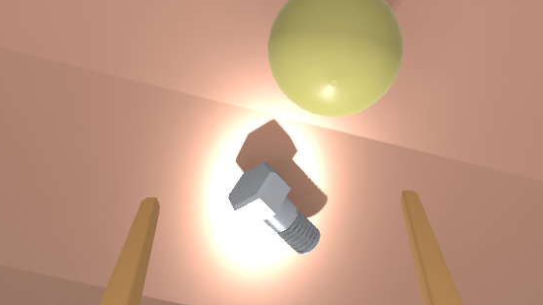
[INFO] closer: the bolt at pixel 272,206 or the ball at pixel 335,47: ball
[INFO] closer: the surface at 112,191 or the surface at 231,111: surface at 231,111
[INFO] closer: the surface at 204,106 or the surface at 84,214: surface at 204,106
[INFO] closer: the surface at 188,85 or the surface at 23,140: surface at 188,85
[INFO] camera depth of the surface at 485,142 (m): 0.25
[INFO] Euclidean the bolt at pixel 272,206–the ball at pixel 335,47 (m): 0.11
